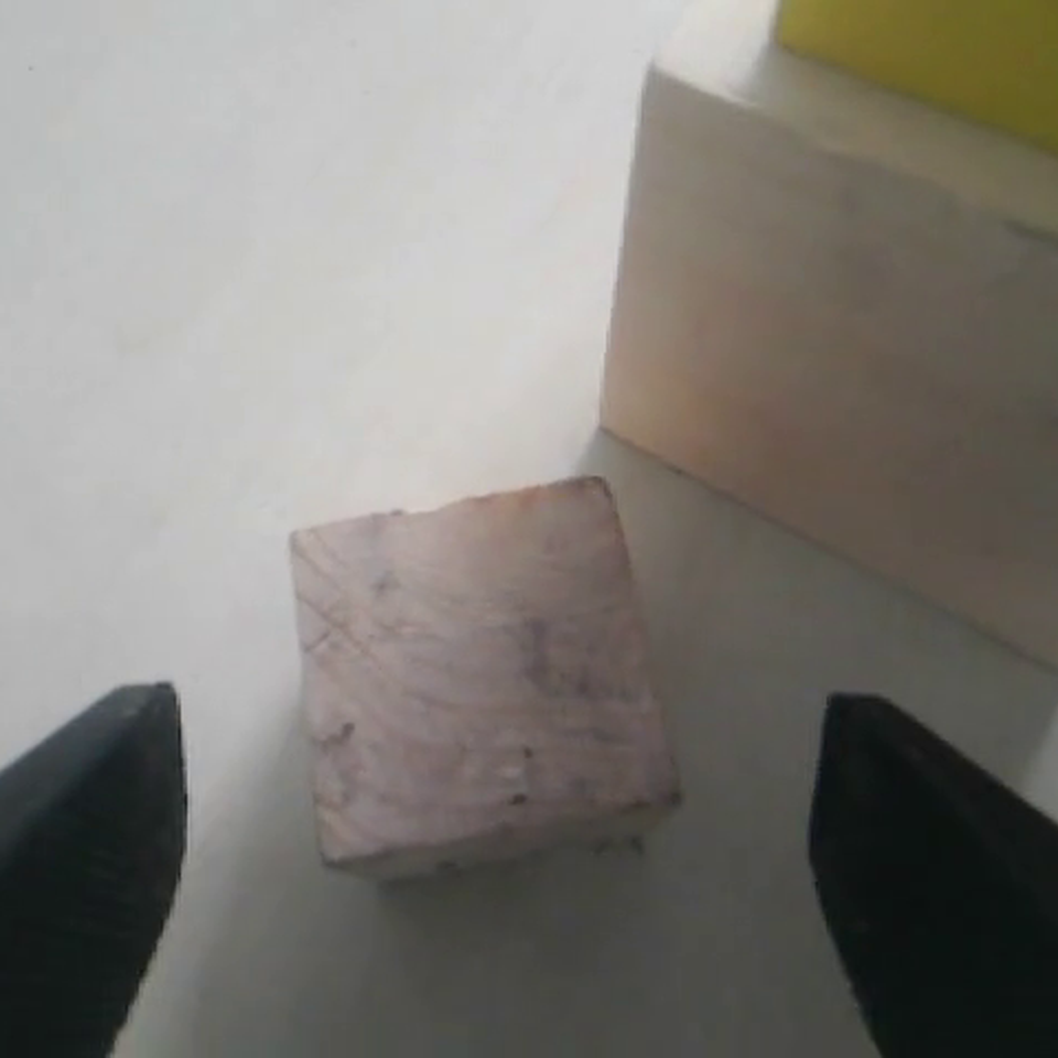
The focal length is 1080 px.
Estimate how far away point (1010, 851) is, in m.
0.09
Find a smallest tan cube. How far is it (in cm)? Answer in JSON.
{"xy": [483, 710], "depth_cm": 11.8}
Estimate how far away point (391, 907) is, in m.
0.15
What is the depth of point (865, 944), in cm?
10.6
